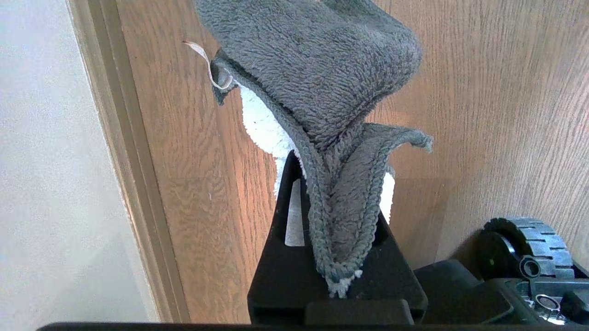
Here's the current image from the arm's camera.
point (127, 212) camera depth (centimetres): 46
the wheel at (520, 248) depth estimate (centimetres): 44
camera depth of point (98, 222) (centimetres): 40
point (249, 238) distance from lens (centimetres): 57
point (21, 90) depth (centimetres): 28
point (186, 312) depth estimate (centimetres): 65
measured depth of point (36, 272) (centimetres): 31
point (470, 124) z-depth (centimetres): 46
